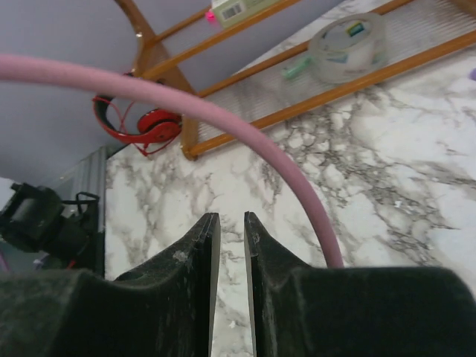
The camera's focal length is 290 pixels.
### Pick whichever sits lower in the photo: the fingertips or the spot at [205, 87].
the fingertips

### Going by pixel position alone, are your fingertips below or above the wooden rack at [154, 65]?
below

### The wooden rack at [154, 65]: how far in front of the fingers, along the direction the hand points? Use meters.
0.364

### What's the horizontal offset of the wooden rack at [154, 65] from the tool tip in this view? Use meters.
left: 0.131

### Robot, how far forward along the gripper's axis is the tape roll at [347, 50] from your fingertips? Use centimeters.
32.4

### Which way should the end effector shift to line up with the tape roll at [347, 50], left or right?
right

